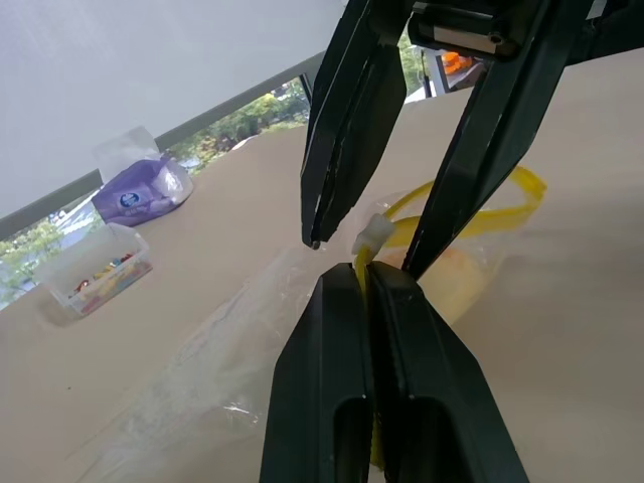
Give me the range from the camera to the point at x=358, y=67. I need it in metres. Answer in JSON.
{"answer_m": 0.100}
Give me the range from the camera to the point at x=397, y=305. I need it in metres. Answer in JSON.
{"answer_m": 0.072}
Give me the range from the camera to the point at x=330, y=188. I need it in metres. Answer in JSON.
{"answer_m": 0.105}
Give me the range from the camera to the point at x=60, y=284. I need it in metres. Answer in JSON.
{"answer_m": 0.376}
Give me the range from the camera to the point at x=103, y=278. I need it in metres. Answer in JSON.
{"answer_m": 0.368}
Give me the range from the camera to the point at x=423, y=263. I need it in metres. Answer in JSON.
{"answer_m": 0.100}
